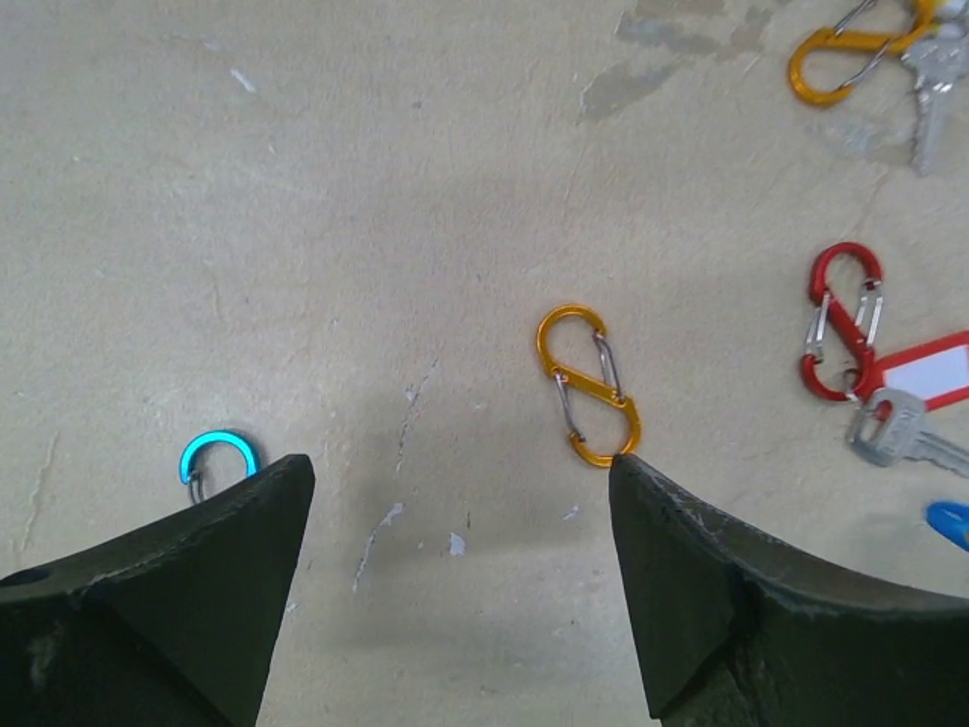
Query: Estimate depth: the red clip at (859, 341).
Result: Its depth is about 0.186 metres.
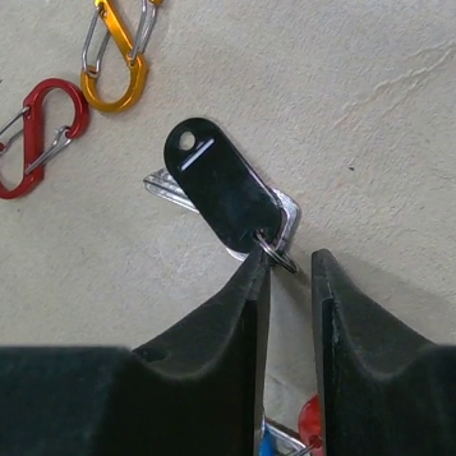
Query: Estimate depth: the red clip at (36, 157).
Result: Its depth is about 0.174 metres.
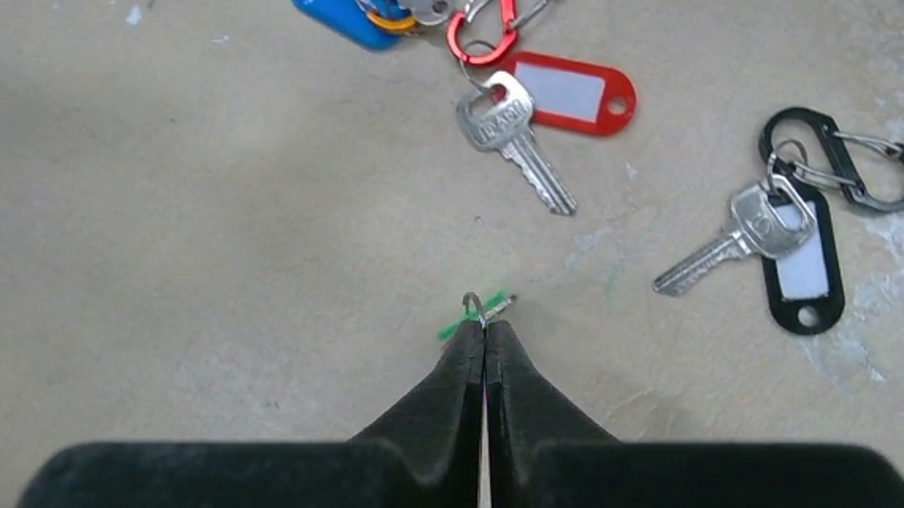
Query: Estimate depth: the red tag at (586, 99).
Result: Its depth is about 0.205 metres.
